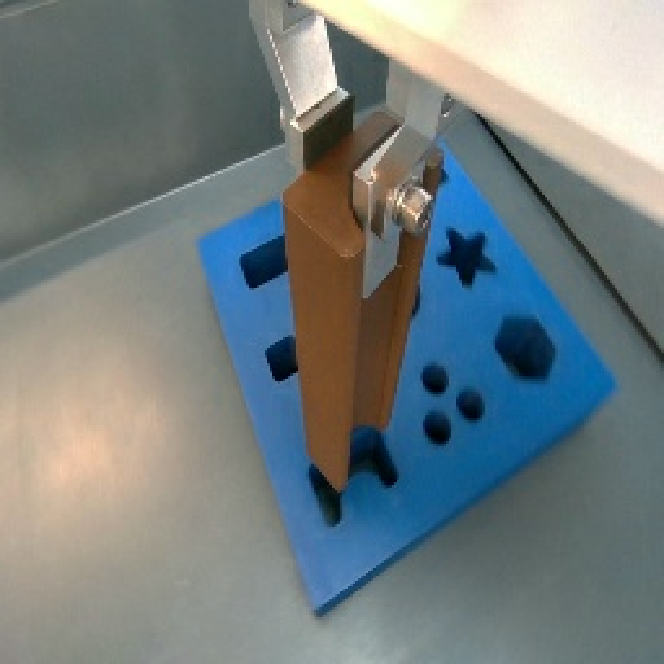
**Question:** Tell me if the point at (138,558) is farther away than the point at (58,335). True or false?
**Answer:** false

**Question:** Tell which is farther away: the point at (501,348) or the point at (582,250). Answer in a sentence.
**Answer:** Between the point at (582,250) and the point at (501,348), the one that lies farther from the camera is the point at (582,250).

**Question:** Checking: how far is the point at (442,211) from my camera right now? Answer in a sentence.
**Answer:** From where the picture was taken, the point at (442,211) is about 33 centimeters away.

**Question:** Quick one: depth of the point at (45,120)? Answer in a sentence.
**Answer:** In camera coordinates, the point at (45,120) has a depth of 35 centimeters.

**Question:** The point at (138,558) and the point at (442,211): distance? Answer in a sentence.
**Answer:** The vector from the point at (138,558) to the point at (442,211) has a length of 30 centimeters.

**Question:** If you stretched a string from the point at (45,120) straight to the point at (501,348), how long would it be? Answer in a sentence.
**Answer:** Taking depth into account, the point at (45,120) and the point at (501,348) are 41 centimeters apart.

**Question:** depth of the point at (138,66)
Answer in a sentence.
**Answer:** The camera sees the point at (138,66) at a depth of 35 centimeters.

